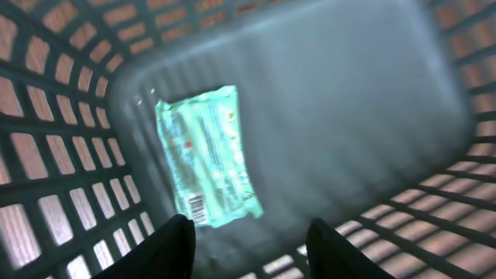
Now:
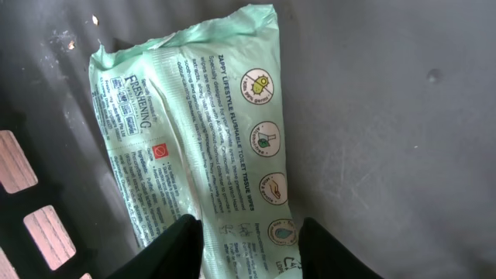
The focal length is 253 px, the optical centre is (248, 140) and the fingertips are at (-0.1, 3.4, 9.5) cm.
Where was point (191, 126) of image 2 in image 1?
[202, 134]
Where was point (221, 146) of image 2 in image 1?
[215, 141]
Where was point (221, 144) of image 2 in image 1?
[215, 141]
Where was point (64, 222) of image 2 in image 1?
[135, 184]
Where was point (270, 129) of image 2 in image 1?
[235, 132]
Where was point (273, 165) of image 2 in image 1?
[237, 148]
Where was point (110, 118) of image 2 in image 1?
[167, 130]
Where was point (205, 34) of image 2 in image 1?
[207, 97]
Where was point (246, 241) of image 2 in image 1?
[226, 185]
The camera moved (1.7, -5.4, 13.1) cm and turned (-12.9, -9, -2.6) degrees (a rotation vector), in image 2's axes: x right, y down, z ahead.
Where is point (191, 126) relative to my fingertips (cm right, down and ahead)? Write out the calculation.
Match in image 1: (202, 134)
Lens distortion: small
With the camera's turn undone = (202, 134) rotated by (12.9, 9, 2.6) degrees = (243, 75)
Parallax in x = 243 - 191 = 52 px
Pixels from centre = 243 - 248 = -5 px
Depth = (focal length * move right - pixels from centre * move ahead) / parallax = (253 * 1.7 - (-5) * 13.1) / 52 = (430.1 - (-65.5)) / 52 = 495.6 / 52 = 9.5 cm
Right of the camera = (x - centre x) * depth / focal length = (191 - 248) * 9.5 / 253 = -2.1 cm
Down from the camera = (y - centre y) * depth / focal length = (126 - 140) * 9.5 / 253 = -0.5 cm
From the fingertips = (right, down, depth) - fingertips = (-2.1, -0.5, 9.5) - (-0.1, 3.4, 9.5) = (-2.0, -3.9, 0.0) cm
Between the fingers? no
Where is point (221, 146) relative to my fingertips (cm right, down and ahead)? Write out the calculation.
Match in image 1: (215, 141)
Lens distortion: small
With the camera's turn undone = (215, 141) rotated by (12.9, 9, 2.6) degrees = (256, 83)
Parallax in y = 83 - 146 = -63 px
Pixels from centre = 83 - 140 = -57 px
Depth = (focal length * move down - pixels from centre * move ahead) / parallax = (253 * (-5.4) - (-57) * 13.1) / (-63) = (-1366.2 - (-746.7)) / (-63) = -619.5 / (-63) = 9.8 cm
Right of the camera = (x - centre x) * depth / focal length = (221 - 248) * 9.8 / 253 = -1.0 cm
Down from the camera = (y - centre y) * depth / focal length = (146 - 140) * 9.8 / 253 = 0.2 cm
From the fingertips = (right, down, depth) - fingertips = (-1.0, 0.2, 9.8) - (-0.1, 3.4, 9.5) = (-0.9, -3.2, 0.3) cm
Between the fingers? no
